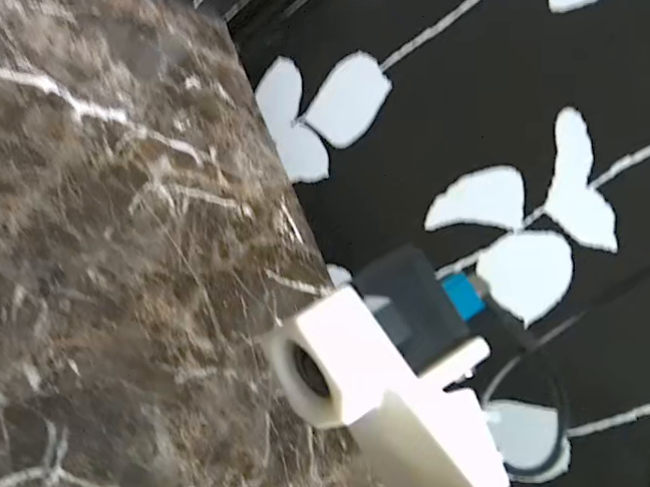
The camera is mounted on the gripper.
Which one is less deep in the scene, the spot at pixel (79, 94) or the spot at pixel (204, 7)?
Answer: The spot at pixel (79, 94).
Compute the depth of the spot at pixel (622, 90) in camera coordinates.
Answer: Approx. 67.2 cm.
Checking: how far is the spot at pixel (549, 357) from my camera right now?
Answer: Approx. 69.4 cm.
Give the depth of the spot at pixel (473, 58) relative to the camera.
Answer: Approx. 72.3 cm.
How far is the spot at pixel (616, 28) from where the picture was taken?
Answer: Approx. 67.4 cm.
